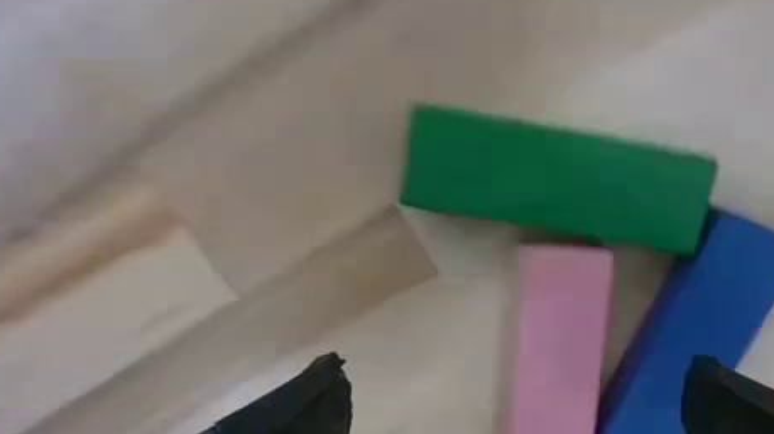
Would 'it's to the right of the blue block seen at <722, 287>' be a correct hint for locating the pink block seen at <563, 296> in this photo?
no
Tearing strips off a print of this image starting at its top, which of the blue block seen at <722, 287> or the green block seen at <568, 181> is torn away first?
the green block
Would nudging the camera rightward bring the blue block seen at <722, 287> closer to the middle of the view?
yes
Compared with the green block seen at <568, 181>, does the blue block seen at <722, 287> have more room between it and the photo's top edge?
yes
